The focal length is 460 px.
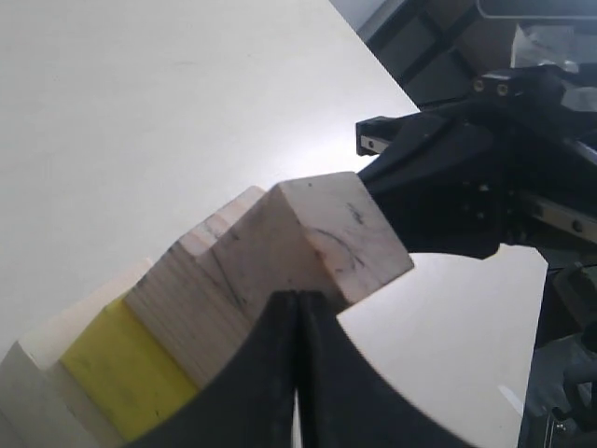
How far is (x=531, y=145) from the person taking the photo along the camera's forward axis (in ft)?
0.580

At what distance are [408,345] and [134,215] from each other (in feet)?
1.002

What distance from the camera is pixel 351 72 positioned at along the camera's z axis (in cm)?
76.6

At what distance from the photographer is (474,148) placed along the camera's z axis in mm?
177

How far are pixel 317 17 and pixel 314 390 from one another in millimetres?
808

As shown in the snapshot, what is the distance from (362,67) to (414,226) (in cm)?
66.8

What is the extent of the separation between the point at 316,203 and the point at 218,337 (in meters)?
0.057

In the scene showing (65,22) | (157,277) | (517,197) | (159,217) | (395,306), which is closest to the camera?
(157,277)

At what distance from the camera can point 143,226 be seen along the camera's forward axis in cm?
36.3

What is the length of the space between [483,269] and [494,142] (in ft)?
1.817

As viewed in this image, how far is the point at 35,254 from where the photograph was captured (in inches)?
11.91

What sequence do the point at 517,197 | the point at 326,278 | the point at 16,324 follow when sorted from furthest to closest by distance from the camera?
the point at 16,324, the point at 517,197, the point at 326,278

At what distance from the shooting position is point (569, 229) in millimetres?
171

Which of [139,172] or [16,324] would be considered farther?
[139,172]

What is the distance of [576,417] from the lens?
1.316 metres

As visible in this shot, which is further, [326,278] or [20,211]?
[20,211]

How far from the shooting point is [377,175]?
0.594 feet

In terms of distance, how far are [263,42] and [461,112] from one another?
49.3 centimetres

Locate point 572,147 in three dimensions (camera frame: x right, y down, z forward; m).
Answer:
(0.100, -0.020, 0.168)

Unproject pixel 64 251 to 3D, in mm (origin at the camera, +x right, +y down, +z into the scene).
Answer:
(-157, 33, 314)

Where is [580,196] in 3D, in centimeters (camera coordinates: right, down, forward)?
(10.3, -0.2, 16.9)

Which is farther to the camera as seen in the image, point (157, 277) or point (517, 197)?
point (517, 197)

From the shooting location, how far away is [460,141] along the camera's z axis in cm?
18.4
